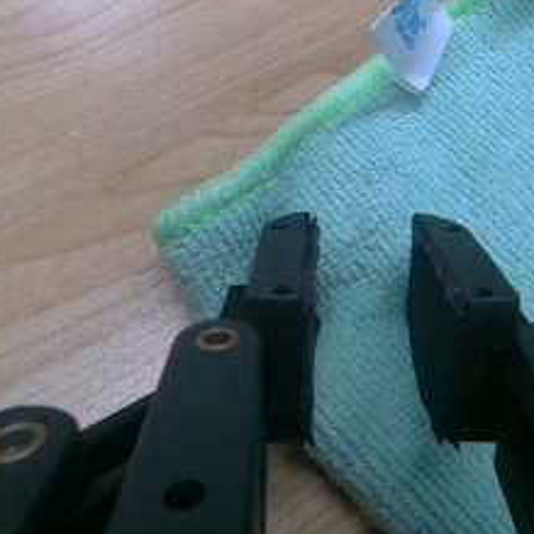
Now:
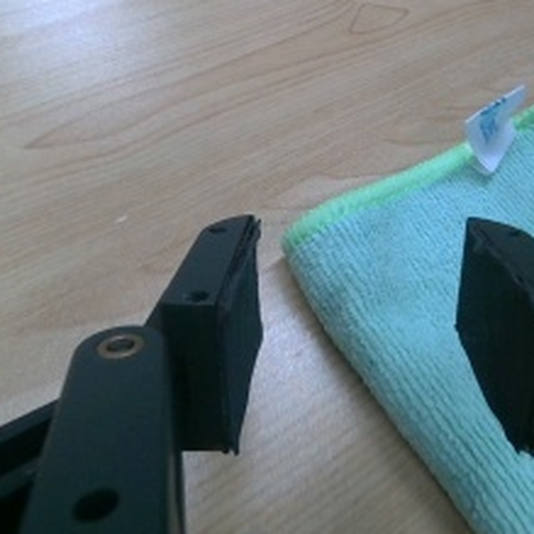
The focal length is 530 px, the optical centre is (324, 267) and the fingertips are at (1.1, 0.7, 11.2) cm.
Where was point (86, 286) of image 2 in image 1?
[33, 214]
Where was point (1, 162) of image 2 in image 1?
out of view
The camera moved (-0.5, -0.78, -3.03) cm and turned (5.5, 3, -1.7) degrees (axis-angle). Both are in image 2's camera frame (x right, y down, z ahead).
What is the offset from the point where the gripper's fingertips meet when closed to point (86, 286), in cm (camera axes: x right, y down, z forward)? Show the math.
In image 1: (33, 214)
Lens distortion: small
With the camera's turn undone = (33, 214) rotated by (-5.5, -3, 1.7) degrees = (-1, 255)
Parallax in x = -1 - 86 = -87 px
Pixels from centre = -1 - 324 = -325 px
Depth = (focal length · move right - pixels from centre · move ahead) / parallax = (530 · (-0.5) - (-325) · (-3.03)) / (-87) = (-265 - 984.75) / (-87) = -1249.75 / (-87) = 14.4 cm
Right of the camera = (x - centre x) · depth / focal length = (86 - 324) · 14.4 / 530 = -6.5 cm
Down from the camera = (y - centre y) · depth / focal length = (286 - 267) · 14.4 / 530 = 0.5 cm
From the fingertips = (right, down, depth) - fingertips = (-6.5, 0.5, 14.4) - (1.1, 0.7, 11.2) = (-7.6, -0.2, 3.2) cm
If I closed now, would that point be between the fingertips? no
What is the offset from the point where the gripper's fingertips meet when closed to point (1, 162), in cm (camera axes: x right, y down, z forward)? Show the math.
In image 1: out of view, so can't triangulate
Depth by eye ≈ 15.3 cm
Right of the camera = (x - centre x) · depth / focal length = (1 - 324) · 15.3 / 530 = -9.3 cm
Down from the camera = (y - centre y) · depth / focal length = (162 - 267) · 15.3 / 530 = -3.0 cm
From the fingertips = (right, down, depth) - fingertips = (-9.3, -3.0, 15.3) - (1.1, 0.7, 11.2) = (-10.4, -3.7, 4.1) cm
If I closed now, would that point be between the fingertips? no
